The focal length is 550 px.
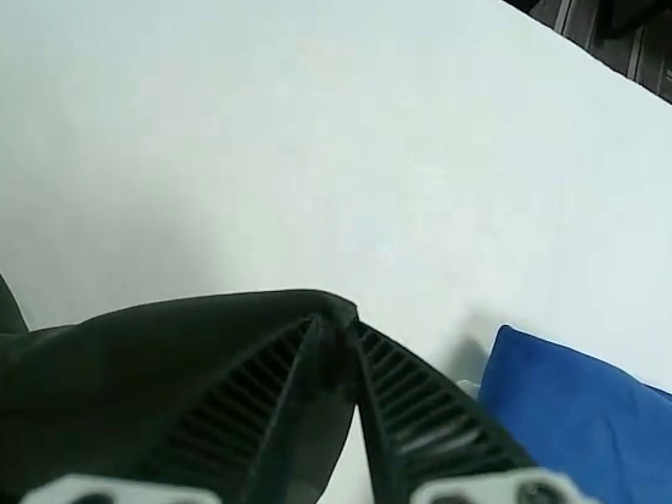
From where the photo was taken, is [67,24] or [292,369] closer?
[292,369]

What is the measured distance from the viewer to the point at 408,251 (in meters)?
0.250

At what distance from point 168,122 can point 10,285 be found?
0.089 meters

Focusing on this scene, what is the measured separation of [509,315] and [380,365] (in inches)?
6.21

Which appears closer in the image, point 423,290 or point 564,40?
point 423,290

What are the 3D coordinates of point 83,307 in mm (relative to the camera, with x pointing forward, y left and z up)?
(210, 93, -20)

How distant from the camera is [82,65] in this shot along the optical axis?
0.241 metres

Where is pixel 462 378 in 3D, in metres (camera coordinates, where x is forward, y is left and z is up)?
(0.236, -0.055, -0.055)

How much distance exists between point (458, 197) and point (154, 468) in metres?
0.209

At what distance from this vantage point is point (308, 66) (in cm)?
27.0

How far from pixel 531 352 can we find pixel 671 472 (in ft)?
0.212

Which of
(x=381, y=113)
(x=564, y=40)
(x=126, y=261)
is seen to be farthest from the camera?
(x=564, y=40)

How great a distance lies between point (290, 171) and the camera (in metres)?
0.248

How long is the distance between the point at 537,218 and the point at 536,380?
0.097 metres

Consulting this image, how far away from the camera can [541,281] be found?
0.263 meters

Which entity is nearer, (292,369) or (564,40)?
(292,369)

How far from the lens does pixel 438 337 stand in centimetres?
24.0

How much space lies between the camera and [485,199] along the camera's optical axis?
0.271 metres

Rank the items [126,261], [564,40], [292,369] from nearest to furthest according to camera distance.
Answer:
[292,369], [126,261], [564,40]

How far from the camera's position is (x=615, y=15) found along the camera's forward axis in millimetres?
1481

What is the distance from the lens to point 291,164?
249mm

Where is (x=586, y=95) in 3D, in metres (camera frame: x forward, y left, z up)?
(0.313, -0.146, 0.091)

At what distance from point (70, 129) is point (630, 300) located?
27.1cm
